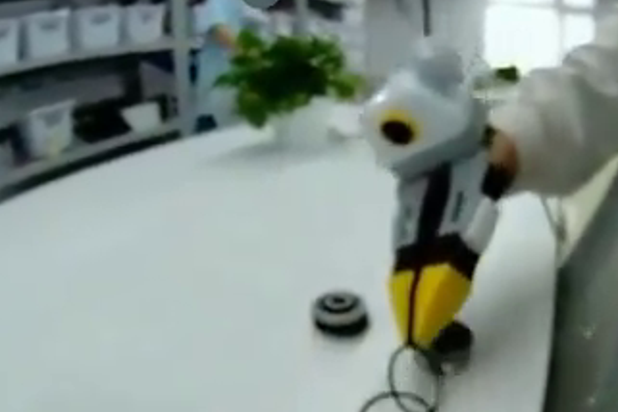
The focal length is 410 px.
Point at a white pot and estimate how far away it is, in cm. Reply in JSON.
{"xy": [301, 129], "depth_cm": 94.6}
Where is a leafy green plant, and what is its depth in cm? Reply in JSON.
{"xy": [280, 74], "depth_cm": 86.2}
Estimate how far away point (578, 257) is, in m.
0.370
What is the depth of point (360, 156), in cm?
85.3
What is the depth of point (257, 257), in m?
0.427
